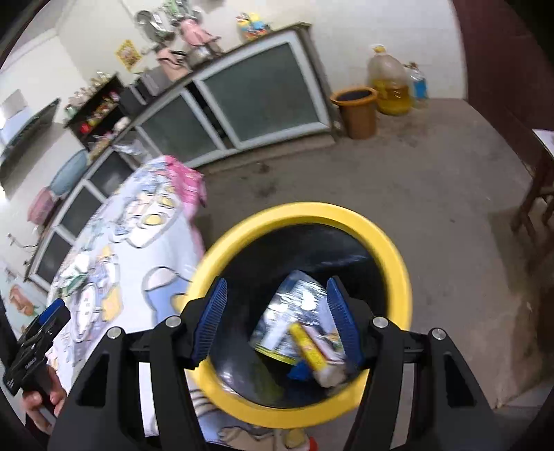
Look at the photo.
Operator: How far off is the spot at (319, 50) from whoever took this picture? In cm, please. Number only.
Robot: 109.3
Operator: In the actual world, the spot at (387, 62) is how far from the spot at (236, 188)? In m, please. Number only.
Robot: 1.294
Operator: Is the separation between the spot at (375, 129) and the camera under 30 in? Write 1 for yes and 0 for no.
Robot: 0
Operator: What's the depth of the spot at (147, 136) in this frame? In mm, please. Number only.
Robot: 1324
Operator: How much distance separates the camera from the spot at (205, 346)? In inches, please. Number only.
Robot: 3.0
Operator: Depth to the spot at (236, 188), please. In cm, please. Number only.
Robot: 128.7
